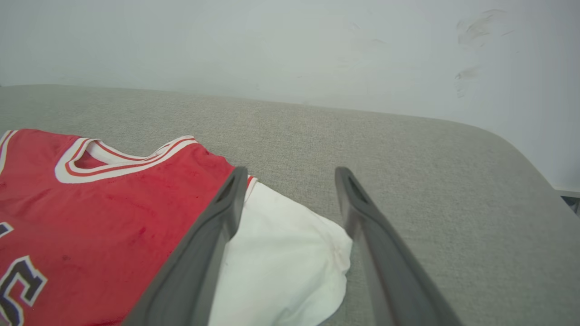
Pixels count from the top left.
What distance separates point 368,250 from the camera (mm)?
About 71 mm.
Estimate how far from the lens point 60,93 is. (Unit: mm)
408 mm from the camera.
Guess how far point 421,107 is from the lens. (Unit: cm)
The depth is 53.9 cm.
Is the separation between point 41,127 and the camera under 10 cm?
no
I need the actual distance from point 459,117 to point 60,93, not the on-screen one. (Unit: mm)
Looks like 877 mm.
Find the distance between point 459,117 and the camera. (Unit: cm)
Looks like 53.7 cm.
